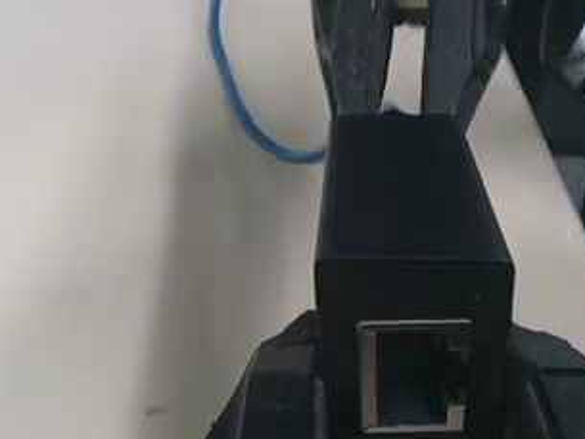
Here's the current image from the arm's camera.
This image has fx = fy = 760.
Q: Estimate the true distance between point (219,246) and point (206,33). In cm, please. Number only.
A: 17.8
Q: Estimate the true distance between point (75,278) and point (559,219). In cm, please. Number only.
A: 20.2
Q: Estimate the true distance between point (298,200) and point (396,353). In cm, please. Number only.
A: 22.1
